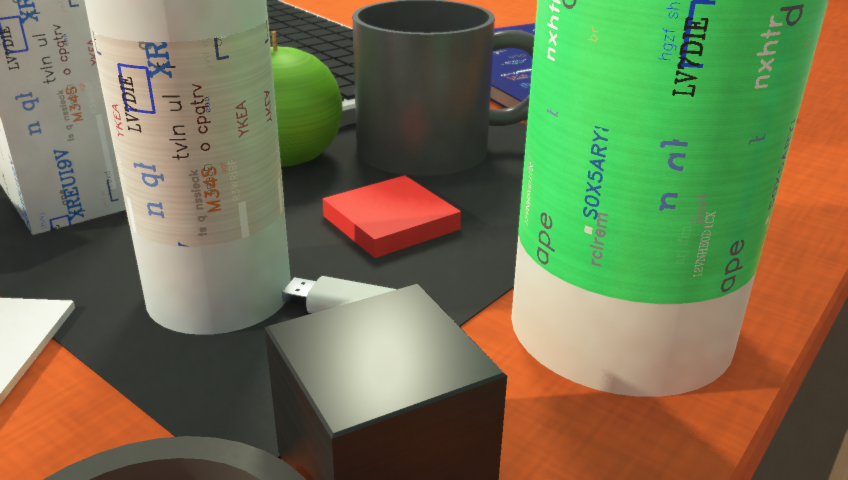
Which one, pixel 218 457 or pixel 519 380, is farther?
pixel 519 380

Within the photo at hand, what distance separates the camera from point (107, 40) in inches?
9.89

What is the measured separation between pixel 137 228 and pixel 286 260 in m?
0.060

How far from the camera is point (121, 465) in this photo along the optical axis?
21.3cm

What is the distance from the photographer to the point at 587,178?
24.6cm

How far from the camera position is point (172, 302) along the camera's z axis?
29.8 cm

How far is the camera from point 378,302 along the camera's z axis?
0.771 ft

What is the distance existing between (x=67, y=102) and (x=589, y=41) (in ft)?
0.805

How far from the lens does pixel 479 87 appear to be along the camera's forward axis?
0.422 m

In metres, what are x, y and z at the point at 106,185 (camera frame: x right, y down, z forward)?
(-0.155, -0.027, 0.380)

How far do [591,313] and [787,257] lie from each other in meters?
0.148

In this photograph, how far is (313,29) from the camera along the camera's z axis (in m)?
0.634

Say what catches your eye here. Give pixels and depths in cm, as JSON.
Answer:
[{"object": "block", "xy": [385, 393], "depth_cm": 19.9}, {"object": "mug", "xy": [428, 84], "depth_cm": 40.6}]

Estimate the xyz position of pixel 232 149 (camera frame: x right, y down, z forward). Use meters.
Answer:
(-0.067, -0.032, 0.271)

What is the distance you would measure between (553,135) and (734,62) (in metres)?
0.059

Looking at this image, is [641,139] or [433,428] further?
[641,139]

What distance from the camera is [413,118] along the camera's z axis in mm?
416

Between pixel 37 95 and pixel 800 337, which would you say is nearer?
pixel 800 337
